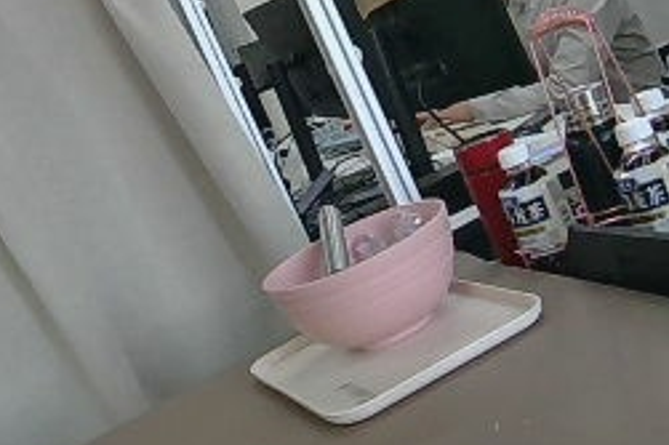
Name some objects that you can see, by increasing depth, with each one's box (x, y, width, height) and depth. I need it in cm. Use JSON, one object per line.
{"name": "white tray", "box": [251, 280, 290, 144], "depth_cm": 114.5}
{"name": "pink bowl", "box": [261, 200, 192, 149], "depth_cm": 115.0}
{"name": "white bottle", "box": [498, 139, 70, 122], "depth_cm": 124.6}

